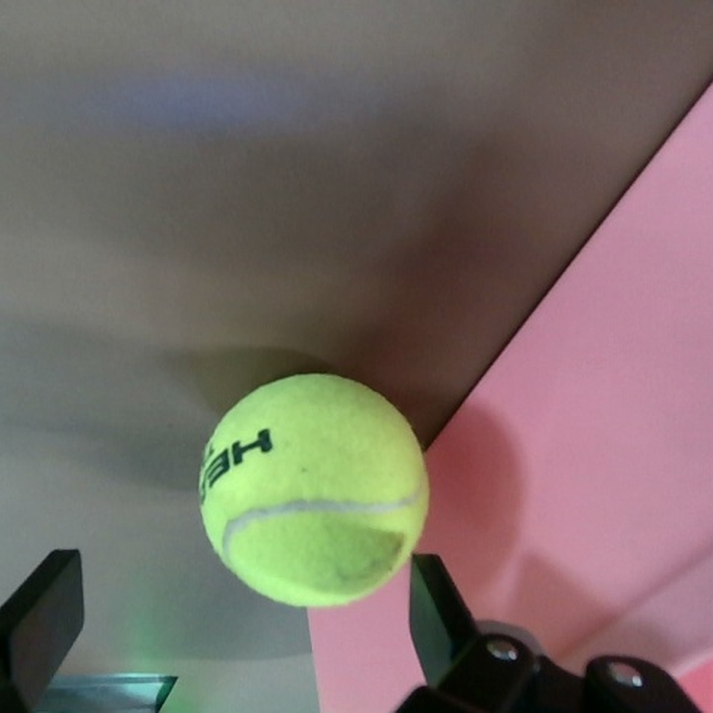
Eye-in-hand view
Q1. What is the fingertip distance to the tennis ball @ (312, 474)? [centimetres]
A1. 4.1

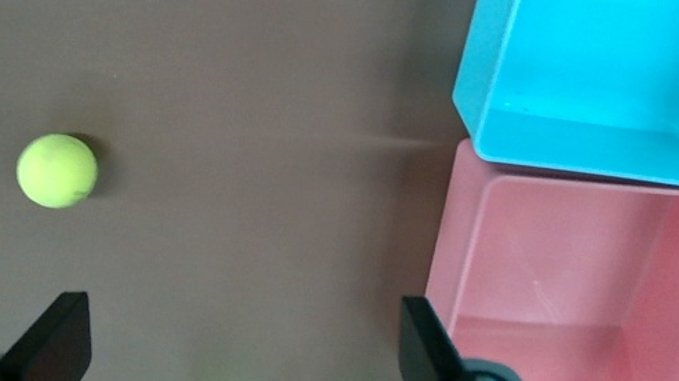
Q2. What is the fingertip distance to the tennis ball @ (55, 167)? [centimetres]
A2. 35.3

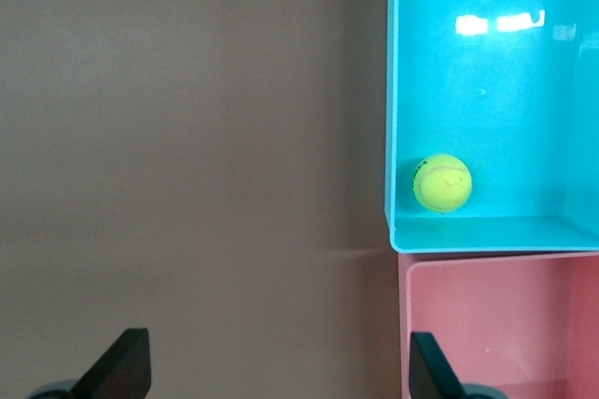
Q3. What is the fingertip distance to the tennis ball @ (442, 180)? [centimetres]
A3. 35.6

